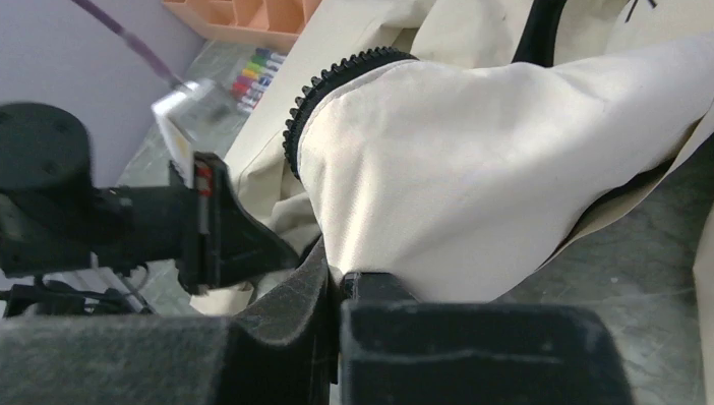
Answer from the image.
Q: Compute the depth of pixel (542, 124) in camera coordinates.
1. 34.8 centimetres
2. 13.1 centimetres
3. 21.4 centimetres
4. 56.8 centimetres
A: 2
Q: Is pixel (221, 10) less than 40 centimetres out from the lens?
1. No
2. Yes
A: 1
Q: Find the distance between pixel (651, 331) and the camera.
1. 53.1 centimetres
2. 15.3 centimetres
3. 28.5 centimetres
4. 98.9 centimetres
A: 3
